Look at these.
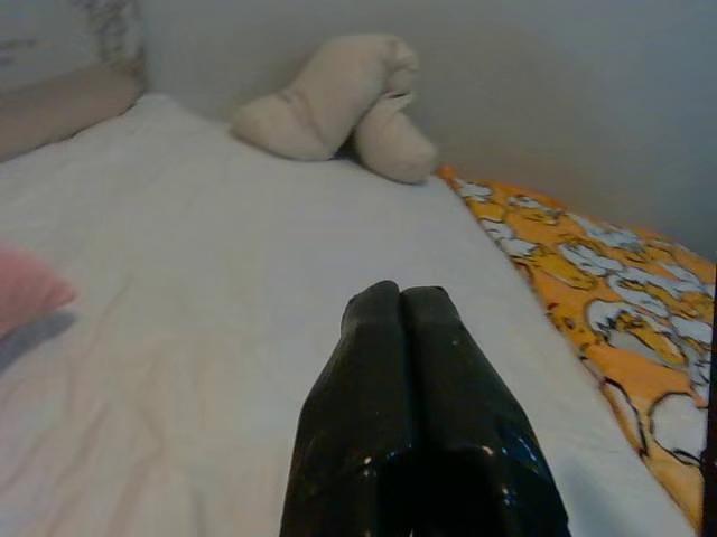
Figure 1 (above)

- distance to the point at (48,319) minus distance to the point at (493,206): -69.5 centimeters.
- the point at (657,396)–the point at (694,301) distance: 48.5 centimeters.
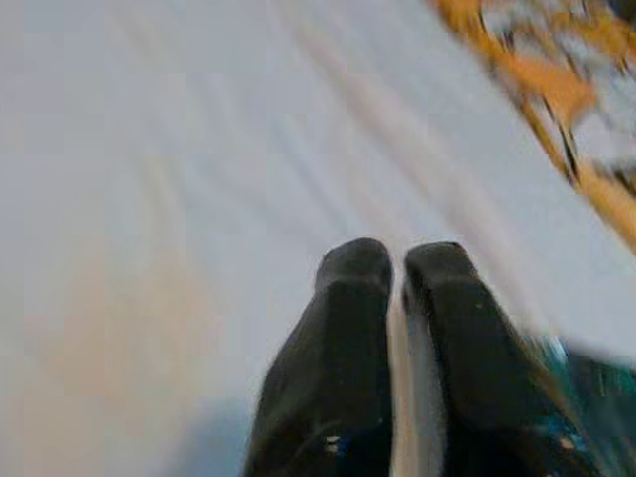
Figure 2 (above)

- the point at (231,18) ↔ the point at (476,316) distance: 31.4 centimeters.
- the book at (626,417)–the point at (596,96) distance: 40.0 centimeters.
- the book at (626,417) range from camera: 24.3 centimeters.
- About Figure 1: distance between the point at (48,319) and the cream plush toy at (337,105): 77.0 centimeters.
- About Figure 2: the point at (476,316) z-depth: 7.0 centimeters.
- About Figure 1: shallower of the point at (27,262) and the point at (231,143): The point at (27,262).
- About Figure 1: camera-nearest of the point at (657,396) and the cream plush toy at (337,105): The point at (657,396).
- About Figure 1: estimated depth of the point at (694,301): 90.4 centimeters.
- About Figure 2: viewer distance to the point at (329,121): 30.3 centimeters.
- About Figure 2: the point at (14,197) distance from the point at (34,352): 6.0 centimeters.
